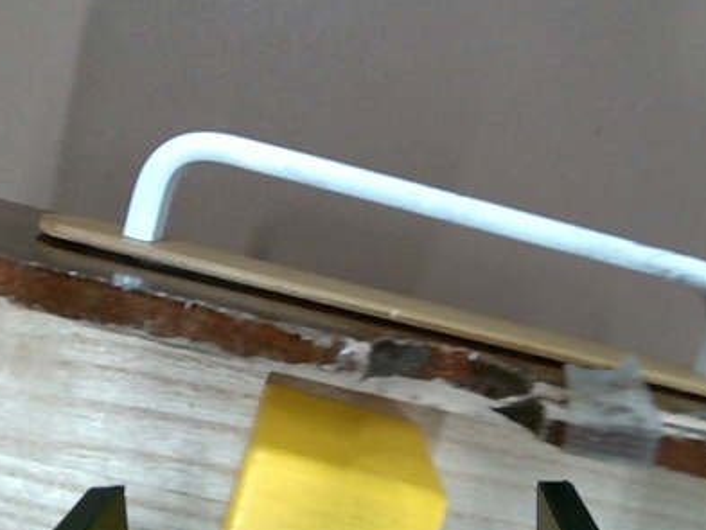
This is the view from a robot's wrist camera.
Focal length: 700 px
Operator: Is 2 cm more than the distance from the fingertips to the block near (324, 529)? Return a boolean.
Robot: true
